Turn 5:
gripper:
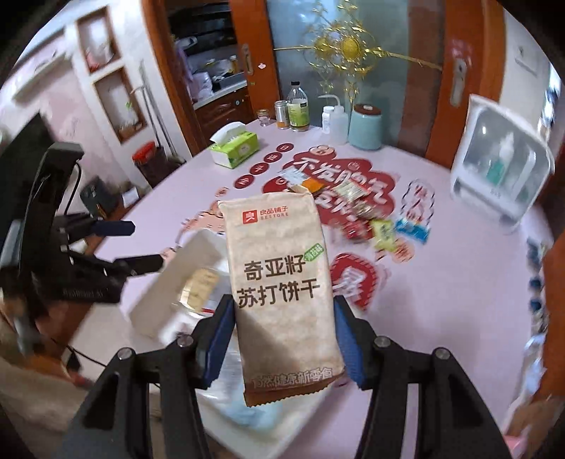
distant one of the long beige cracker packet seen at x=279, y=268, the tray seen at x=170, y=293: The tray.
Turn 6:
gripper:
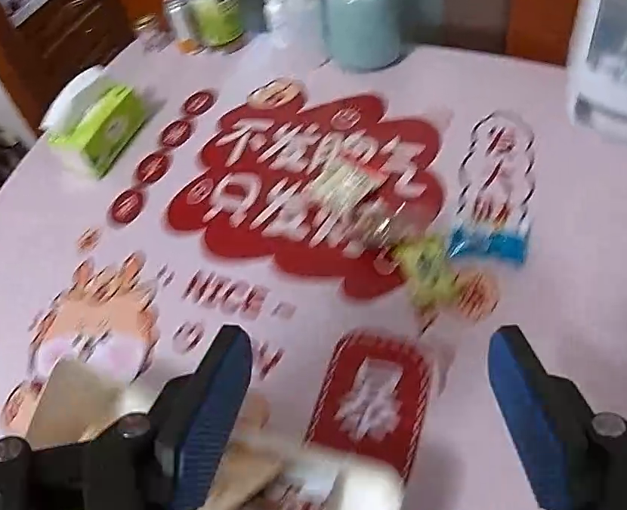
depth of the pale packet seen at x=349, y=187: 20 in.
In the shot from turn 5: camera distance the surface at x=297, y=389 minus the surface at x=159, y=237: -15 in.
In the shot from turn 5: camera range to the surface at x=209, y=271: 15 in.
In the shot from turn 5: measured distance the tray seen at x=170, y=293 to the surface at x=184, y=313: 2 in.
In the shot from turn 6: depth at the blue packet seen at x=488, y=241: 18 in.
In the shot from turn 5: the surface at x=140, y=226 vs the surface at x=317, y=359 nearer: The surface at x=317, y=359.
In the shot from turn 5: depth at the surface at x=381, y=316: 13 in.
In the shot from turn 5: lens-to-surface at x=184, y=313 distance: 14 in.
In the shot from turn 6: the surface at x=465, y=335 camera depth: 16 in.
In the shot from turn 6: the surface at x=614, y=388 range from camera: 14 in.
